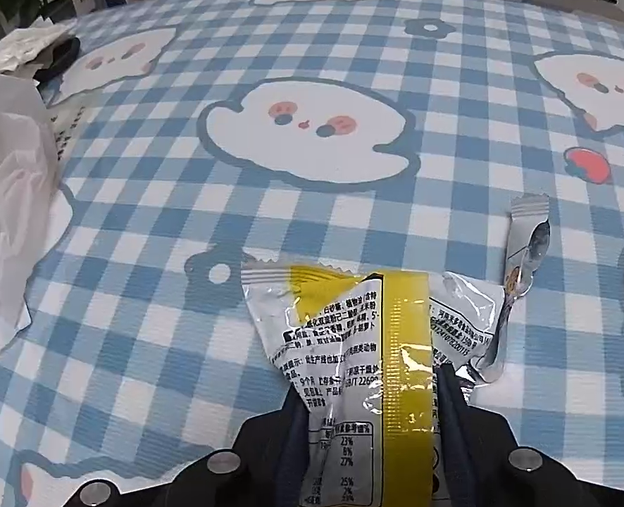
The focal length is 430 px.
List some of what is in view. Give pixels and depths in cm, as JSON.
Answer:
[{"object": "small silver sachet", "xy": [521, 269], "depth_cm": 14.1}]

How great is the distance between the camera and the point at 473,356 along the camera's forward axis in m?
0.121

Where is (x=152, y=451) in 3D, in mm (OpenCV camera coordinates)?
(-54, 63, 125)

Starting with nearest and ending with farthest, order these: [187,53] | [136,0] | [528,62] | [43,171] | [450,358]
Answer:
[450,358], [43,171], [528,62], [187,53], [136,0]

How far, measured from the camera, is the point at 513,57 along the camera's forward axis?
0.703 ft

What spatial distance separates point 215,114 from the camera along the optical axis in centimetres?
21.3

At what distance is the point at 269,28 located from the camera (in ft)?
0.856

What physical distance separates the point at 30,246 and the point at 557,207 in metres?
0.232

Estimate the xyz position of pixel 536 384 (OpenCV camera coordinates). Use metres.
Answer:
(0.069, 0.041, 0.118)

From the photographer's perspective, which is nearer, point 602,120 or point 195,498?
point 195,498

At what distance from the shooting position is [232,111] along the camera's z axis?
21.2cm

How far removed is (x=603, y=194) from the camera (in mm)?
154

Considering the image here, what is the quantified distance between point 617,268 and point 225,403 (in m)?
0.149

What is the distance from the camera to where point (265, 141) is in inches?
7.66

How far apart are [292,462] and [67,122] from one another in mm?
256

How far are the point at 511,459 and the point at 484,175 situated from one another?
0.125 meters

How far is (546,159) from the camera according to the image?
16.8 centimetres

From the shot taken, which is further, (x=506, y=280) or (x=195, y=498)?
(x=506, y=280)
